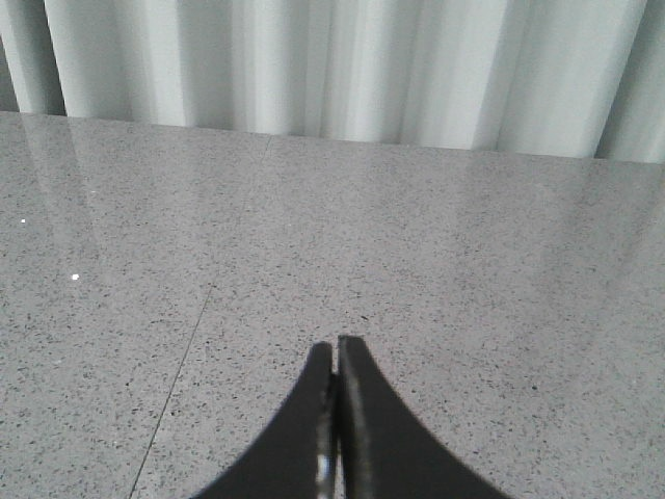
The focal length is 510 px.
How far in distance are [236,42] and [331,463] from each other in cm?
65.6

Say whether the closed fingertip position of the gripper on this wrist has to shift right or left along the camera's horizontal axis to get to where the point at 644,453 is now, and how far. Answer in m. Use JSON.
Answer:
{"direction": "right", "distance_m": 0.186}

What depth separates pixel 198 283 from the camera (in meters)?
0.414

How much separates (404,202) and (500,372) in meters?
0.242

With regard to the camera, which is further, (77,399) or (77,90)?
(77,90)

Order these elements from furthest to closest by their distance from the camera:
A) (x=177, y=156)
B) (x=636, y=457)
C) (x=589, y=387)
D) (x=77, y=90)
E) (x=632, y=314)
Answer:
(x=77, y=90), (x=177, y=156), (x=632, y=314), (x=589, y=387), (x=636, y=457)

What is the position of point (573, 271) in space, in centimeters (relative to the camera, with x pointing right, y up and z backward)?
(22.0, -3.1, -46.5)

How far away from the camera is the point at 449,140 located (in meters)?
0.703

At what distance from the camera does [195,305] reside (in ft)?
1.285

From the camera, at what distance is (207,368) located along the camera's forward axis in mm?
339

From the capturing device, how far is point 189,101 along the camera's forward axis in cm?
67.0

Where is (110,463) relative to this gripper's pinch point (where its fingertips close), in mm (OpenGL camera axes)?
(-121, -90, -163)

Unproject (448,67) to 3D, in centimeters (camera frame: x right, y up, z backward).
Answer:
(15.2, 21.7, -65.6)

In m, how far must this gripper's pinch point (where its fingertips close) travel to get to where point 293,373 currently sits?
0.233

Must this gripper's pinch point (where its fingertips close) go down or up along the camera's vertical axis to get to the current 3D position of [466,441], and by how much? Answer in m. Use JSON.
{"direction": "down", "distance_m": 0.089}

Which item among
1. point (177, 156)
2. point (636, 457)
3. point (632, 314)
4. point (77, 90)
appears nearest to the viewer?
point (636, 457)

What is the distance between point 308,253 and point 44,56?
0.483 meters

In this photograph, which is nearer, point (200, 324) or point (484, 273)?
point (200, 324)

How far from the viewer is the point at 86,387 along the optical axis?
321mm

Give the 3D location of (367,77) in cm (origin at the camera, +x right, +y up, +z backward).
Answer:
(4.9, 20.4, -65.3)

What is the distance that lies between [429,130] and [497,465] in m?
0.499

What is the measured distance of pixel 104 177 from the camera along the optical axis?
0.556 meters

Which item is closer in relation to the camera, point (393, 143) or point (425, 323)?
point (425, 323)

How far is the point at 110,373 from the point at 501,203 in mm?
425

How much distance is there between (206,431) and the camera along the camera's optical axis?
300 millimetres

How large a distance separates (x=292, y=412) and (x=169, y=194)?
1.583ft

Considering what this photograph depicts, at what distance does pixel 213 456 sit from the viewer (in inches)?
11.30
